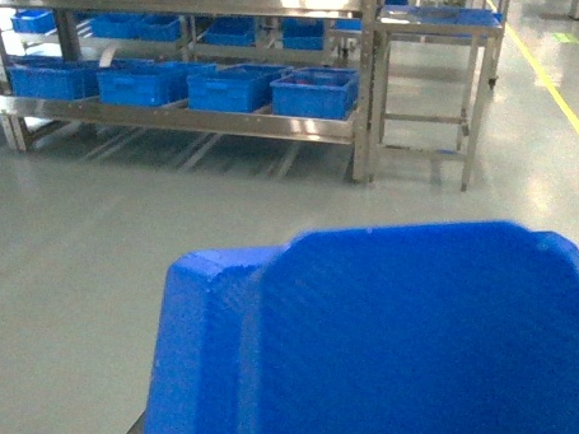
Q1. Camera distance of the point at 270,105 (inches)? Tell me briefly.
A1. From where the picture was taken, the point at 270,105 is about 105.0 in away.

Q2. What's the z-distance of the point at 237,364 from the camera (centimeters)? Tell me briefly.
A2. The point at 237,364 is at a depth of 6.6 cm.

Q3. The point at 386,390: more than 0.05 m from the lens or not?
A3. Yes.

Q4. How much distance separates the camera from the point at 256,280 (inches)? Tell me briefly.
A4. From where the picture was taken, the point at 256,280 is about 2.5 in away.

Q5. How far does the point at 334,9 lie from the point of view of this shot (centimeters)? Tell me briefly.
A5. The point at 334,9 is at a depth of 211.8 cm.

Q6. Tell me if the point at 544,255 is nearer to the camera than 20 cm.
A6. Yes.

